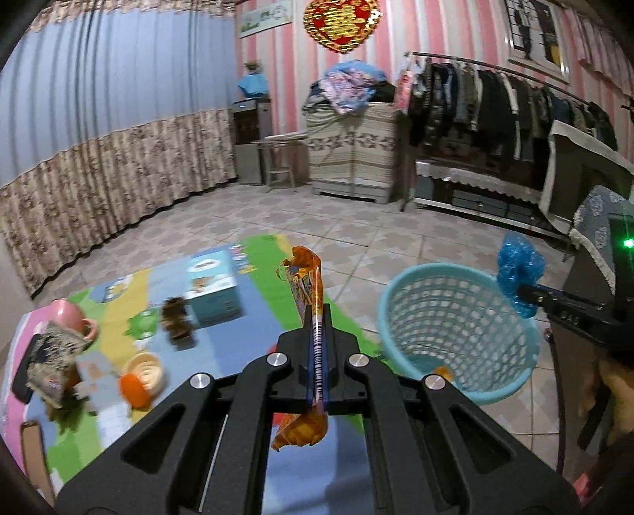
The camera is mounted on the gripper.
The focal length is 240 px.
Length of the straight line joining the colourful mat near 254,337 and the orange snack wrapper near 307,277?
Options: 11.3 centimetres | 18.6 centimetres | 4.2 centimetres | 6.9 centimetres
18.6 centimetres

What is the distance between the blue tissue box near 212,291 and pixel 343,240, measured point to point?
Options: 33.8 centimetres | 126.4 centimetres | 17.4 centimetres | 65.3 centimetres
126.4 centimetres

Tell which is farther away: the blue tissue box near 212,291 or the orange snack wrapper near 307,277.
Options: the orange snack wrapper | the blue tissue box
the blue tissue box

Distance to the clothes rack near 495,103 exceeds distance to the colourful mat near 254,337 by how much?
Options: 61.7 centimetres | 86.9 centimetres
86.9 centimetres

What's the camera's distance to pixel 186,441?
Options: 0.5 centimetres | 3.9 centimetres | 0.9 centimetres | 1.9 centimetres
3.9 centimetres

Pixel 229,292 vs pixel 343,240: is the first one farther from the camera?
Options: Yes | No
No

